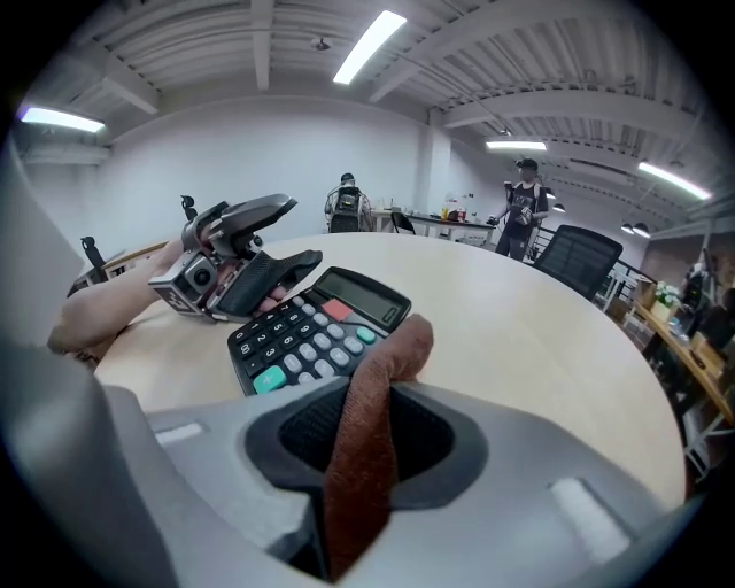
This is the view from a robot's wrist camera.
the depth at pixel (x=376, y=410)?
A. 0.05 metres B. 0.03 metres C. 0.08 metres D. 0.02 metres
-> C
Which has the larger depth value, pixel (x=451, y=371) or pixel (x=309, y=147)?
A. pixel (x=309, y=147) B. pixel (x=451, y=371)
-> A
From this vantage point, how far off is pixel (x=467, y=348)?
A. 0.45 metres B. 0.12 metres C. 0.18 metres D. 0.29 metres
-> C
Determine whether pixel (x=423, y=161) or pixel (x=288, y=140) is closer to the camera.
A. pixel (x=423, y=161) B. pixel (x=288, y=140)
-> B
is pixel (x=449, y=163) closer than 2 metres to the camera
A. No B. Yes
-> A
